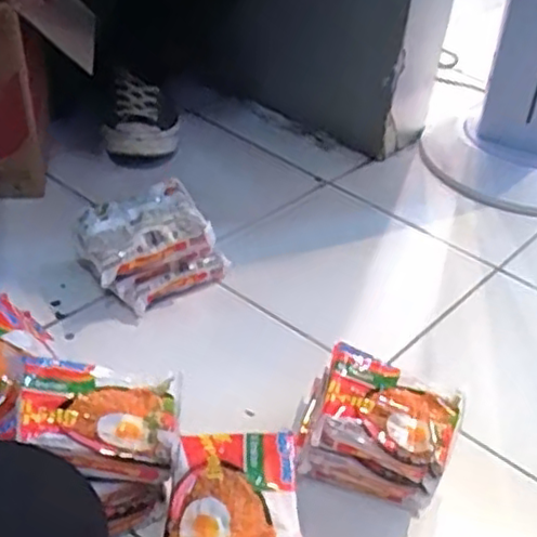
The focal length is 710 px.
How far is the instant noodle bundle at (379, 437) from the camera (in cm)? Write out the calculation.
Edge pixels: (307, 402), (448, 459)
Real size ≈ 13.8 cm
Size in the image = √((448 - 307)² + (459 - 402)²) = 152 px
Depth = focal length · real size / size in the image = 710 · 13.8 / 152 = 64.5 cm
